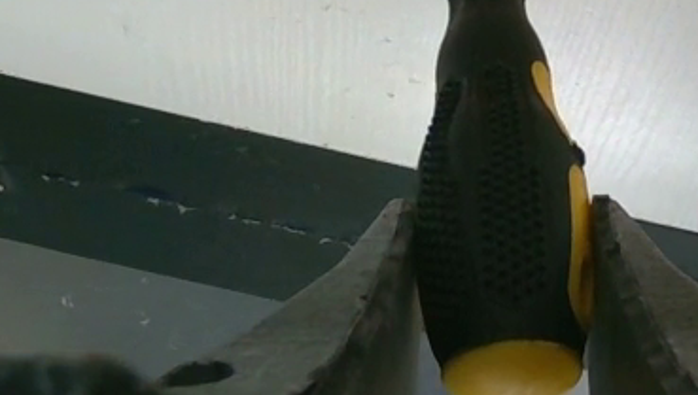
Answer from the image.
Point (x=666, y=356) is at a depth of 3.1 inches.
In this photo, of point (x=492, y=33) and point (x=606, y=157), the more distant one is point (x=606, y=157).
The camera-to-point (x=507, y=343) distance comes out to 4.6 inches.
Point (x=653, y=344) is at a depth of 3.3 inches.
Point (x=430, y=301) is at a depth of 5.0 inches.
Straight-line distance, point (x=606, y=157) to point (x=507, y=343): 10.2 inches.
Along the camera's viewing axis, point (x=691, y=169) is 13.7 inches out.
